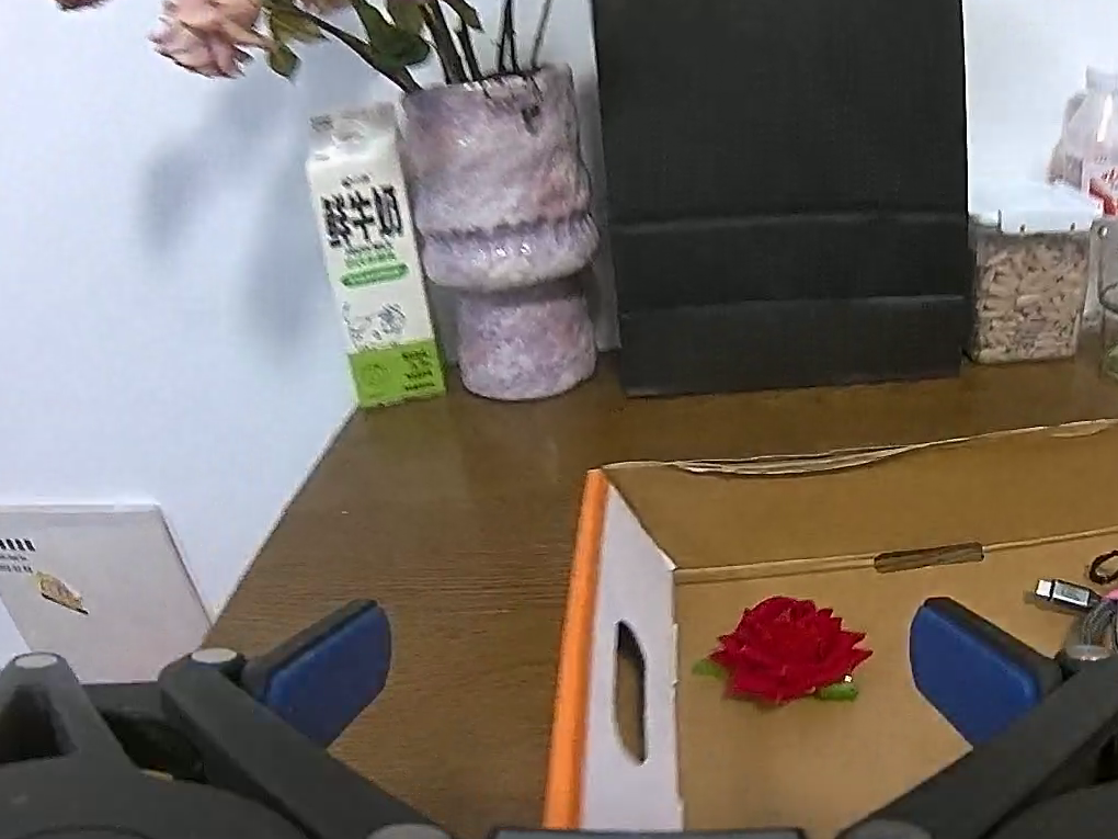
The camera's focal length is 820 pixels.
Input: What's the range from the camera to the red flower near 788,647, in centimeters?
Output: approx. 32.9 centimeters
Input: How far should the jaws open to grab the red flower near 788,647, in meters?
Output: approx. 0.054 meters
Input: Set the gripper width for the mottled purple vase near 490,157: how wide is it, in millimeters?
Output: approx. 130 millimeters
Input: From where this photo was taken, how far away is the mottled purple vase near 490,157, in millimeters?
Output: approx. 537 millimeters
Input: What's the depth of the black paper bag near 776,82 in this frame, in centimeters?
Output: approx. 52.4 centimeters
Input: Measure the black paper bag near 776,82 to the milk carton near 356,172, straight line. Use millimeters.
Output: approx. 313 millimeters
